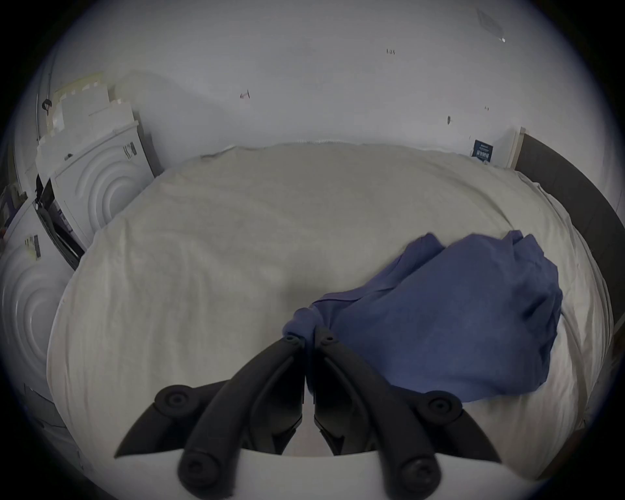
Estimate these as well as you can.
From where the picture was taken, pixel (x=408, y=224) is about 270 mm away.
The range from the camera to pixel (x=436, y=114) is 594 mm.
Of pixel (x=337, y=241) and pixel (x=236, y=400), the lower depth value goes to pixel (x=236, y=400).
Pixel (x=239, y=121) lies at roughly 677 mm from the camera.
Pixel (x=279, y=287) sits 204 mm from the camera.
From where the picture was taken, pixel (x=185, y=335) is about 161 mm away.
